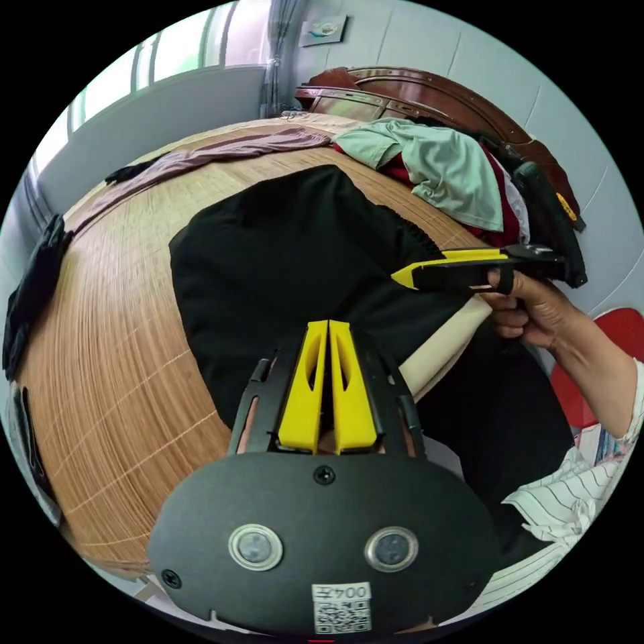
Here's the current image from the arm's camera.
Depth estimate for point x=407, y=398, please. Tell me briefly.
Point x=407, y=398 lies at roughly 7.4 cm from the camera.

Along the viewing direction, how far away is point x=373, y=190? Tell me briefly.
The photo places point x=373, y=190 at a depth of 35.5 cm.

How far is point x=190, y=338 from me, looking through this camera? Tell me briefly.
Point x=190, y=338 sits 15.0 cm from the camera.

what is distance of point x=287, y=426 to the camera
Tell me briefly.
The distance from the camera to point x=287, y=426 is 6.4 cm.

Is the gap between the camera and point x=300, y=438 smaller than 5 cm?
No

Determine whether point x=361, y=174 is positioned at a distance of less than 60 cm from the camera.
Yes

How far back from the lens is point x=196, y=418? Tell me briefly.
Measured from the camera, point x=196, y=418 is 13.0 cm away.

